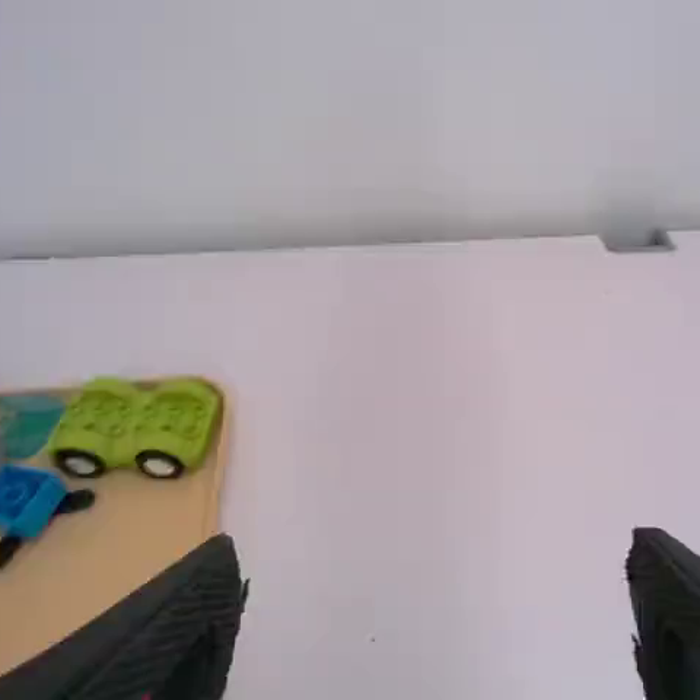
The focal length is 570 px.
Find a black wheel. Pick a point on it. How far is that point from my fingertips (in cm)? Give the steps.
Where the fingertips would meet: pixel (436, 562), depth ≈ 9.5 cm
Black wheel: pixel (153, 463), depth ≈ 34.3 cm
Forward = object depth − fingertip depth = 34.3 − 9.5 = 24.8 cm
Right of the fingertips ≈ -17.0 cm
Down from the fingertips ≈ 3.1 cm
Straight-line distance = √(forward² + right² + down²) = √(24.8² + (-17.0)² + 3.1²) = 30.2 cm
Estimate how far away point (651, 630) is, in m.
0.09
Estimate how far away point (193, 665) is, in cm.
8.0
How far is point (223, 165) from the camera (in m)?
0.49
